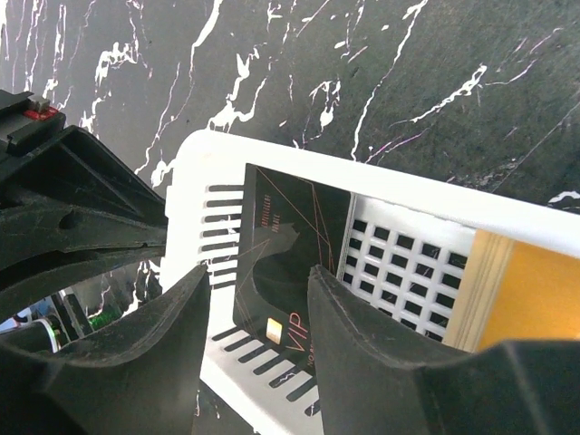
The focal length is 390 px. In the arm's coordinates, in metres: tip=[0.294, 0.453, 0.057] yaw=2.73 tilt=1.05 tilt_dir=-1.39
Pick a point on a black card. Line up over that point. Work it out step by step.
Black card: pixel (294, 215)
Going straight down, the gripper lands at: (297, 263)
Offset right in the image ≈ 0.001 m
Offset up in the image ≈ 0.020 m
Image right, in the arm's axes = (cos(yaw), sin(yaw)) = (cos(2.73), sin(2.73)) = (-0.916, 0.400)
Image up, in the arm's axes = (-sin(yaw), cos(yaw)) = (-0.400, -0.916)
Move = offset right · image right + offset up · image up = 0.001 · (-0.916, 0.400) + 0.020 · (-0.400, -0.916) = (-0.009, -0.018) m
Goal = tip + move = (0.294, 0.453) + (-0.009, -0.018) = (0.285, 0.435) m
Length of the move = √((-0.009)² + (-0.018)²) = 0.02012 m
Lined up already (within 0.02 m)? 0.02012 ≥ 0.02, so no
